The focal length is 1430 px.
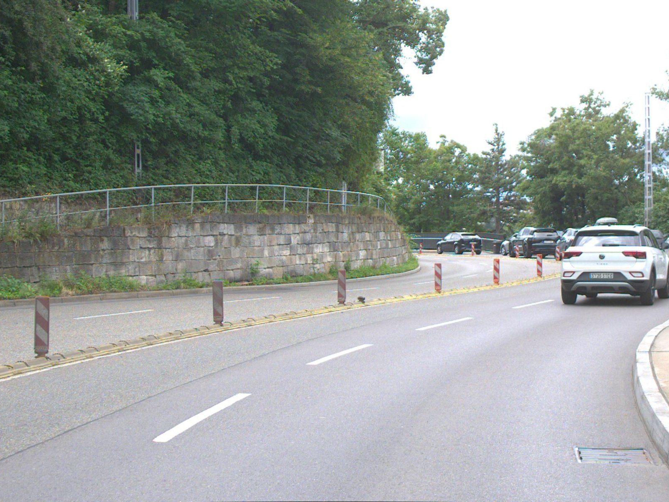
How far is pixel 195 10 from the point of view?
38.0 meters

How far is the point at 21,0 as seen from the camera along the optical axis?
31672 mm

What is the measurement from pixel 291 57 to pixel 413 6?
1238 centimetres

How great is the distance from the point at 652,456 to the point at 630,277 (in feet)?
56.2

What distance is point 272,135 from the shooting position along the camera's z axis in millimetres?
43038

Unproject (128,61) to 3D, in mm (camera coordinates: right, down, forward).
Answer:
(-5169, -4724, 35948)

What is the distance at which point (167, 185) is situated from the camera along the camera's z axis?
38.1 m

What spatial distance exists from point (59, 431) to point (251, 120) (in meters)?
31.4

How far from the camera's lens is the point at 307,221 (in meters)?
42.0

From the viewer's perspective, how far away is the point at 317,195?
48.1 m

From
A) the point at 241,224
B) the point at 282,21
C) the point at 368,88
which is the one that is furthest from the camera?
the point at 368,88

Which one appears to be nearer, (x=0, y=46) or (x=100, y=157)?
(x=0, y=46)

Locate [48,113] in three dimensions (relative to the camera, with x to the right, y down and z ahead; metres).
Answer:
(-6.35, -3.02, 31.76)

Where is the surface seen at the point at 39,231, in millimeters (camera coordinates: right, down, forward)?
(-6672, -447, 32388)

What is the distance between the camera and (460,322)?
23.4 m

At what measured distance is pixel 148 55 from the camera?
36127 millimetres

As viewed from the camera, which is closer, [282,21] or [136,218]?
[136,218]

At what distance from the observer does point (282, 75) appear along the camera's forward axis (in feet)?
144

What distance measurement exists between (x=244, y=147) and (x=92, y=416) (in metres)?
30.6

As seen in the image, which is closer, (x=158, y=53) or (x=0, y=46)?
(x=0, y=46)

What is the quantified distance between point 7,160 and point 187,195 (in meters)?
7.75

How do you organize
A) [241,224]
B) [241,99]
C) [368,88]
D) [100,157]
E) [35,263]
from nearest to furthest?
[35,263] → [100,157] → [241,224] → [241,99] → [368,88]

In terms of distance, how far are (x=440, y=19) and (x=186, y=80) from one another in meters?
17.1
